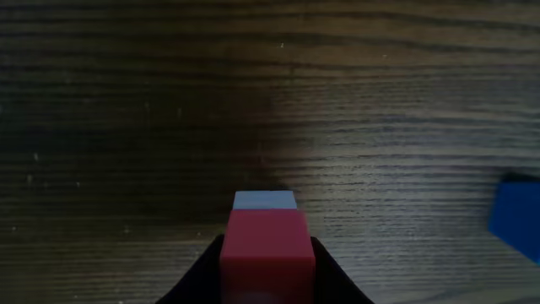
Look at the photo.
### In gripper-forward terms, how far away is the blue cube from the tips (centimetres)?
2.9

### Before grasping the blue cube, should you move the gripper right?
Yep.

